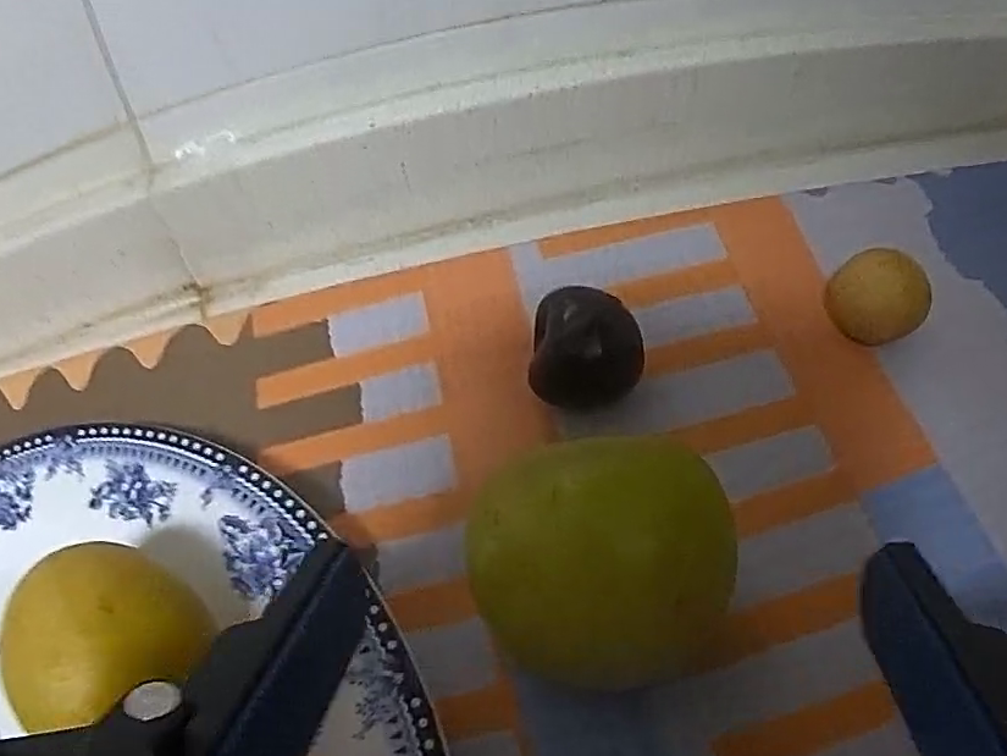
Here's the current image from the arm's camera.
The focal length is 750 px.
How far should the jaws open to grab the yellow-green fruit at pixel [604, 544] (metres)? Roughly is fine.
0.05 metres
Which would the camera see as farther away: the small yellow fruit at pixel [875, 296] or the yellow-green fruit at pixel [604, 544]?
the small yellow fruit
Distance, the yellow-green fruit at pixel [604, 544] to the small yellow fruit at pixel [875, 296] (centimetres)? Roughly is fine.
11 centimetres
